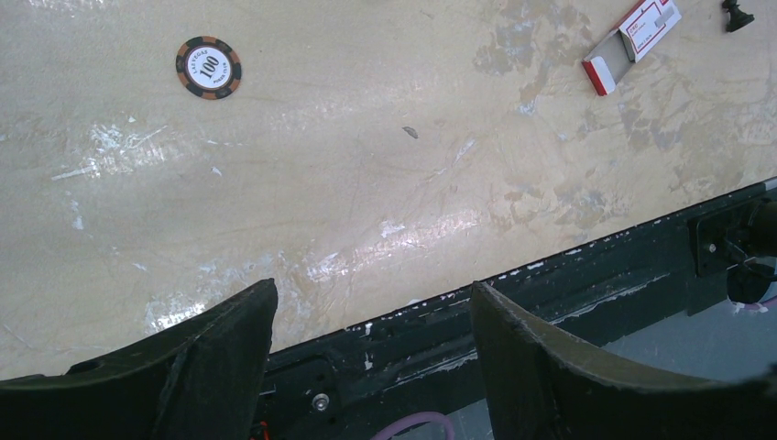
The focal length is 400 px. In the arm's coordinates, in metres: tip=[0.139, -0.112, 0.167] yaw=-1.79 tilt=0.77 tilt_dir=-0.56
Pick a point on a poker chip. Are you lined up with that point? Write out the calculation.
Poker chip: pixel (209, 69)
Going straight down, the gripper lands at: (315, 229)
Offset right in the image ≈ -0.069 m
Offset up in the image ≈ 0.111 m
Image right, in the arm's axes = (cos(yaw), sin(yaw)) = (cos(-1.79), sin(-1.79)) = (-0.217, -0.976)
Image up, in the arm's axes = (-sin(yaw), cos(yaw)) = (0.976, -0.217)
Move = offset right × image right + offset up × image up = -0.069 × (-0.217, -0.976) + 0.111 × (0.976, -0.217) = (0.123, 0.043) m
New position = tip + move = (0.139, -0.112) + (0.123, 0.043) = (0.262, -0.069) m
Distance to move = √(0.123² + 0.043²) = 0.130 m
Lined up (within 0.02 m)? 0.130 ≥ 0.02, so no
